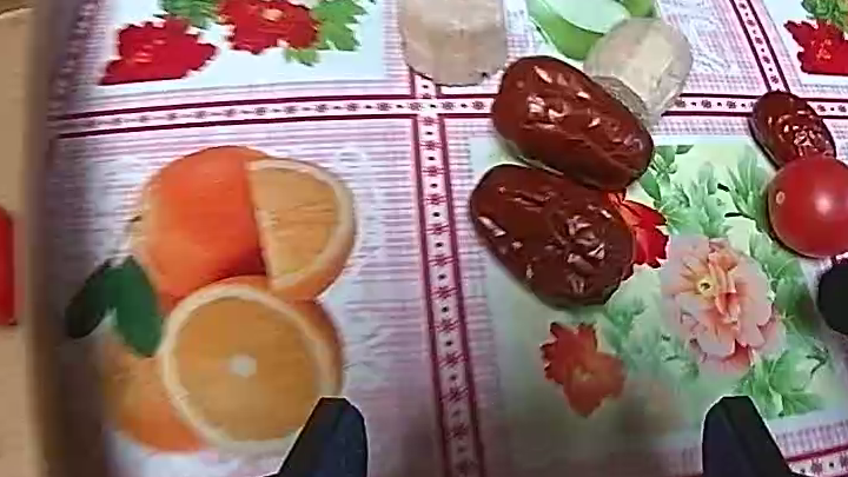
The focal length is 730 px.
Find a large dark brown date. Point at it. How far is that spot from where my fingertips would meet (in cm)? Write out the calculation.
Where the fingertips would meet: pixel (531, 415), depth ≈ 13.1 cm
Large dark brown date: pixel (545, 226), depth ≈ 17.6 cm
Ahead = object depth - fingertip depth = 17.6 - 13.1 = 4.5 cm
Right of the fingertips ≈ 0.3 cm
Down from the fingertips ≈ -3.5 cm
Total distance = sqrt(ahead^2 + right^2 + down^2) = sqrt(4.5^2 + 0.3^2 + (-3.5)^2) = 5.7 cm
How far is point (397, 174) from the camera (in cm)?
20.1
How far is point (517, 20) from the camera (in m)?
0.241
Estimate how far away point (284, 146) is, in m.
0.200
